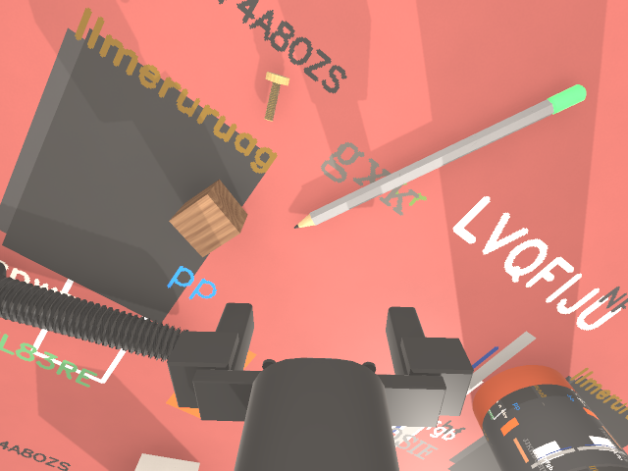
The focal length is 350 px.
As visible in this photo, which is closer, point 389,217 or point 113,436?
point 389,217

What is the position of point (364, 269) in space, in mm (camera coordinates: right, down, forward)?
(27, 18, 191)

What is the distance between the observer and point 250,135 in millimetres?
160

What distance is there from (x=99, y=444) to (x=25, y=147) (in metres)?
0.210

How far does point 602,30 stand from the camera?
0.143m

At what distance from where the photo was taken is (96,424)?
0.242 meters

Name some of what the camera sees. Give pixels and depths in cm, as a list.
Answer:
- bolt (274, 92): 14.6 cm
- block (210, 219): 15.3 cm
- pencil (447, 154): 15.8 cm

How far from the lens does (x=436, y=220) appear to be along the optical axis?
17.9 cm

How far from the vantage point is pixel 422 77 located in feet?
0.492

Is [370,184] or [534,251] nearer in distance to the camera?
[370,184]

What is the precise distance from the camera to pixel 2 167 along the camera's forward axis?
0.164 m

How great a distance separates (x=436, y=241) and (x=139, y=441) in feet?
0.802

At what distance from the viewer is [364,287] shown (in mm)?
196

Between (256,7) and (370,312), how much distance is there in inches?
6.25

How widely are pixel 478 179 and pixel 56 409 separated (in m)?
0.296

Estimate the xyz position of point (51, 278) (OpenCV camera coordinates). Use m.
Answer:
(-0.142, 0.023, 0.191)

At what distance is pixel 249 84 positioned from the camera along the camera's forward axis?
15.0 centimetres

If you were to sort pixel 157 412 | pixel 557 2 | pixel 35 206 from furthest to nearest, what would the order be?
1. pixel 157 412
2. pixel 35 206
3. pixel 557 2
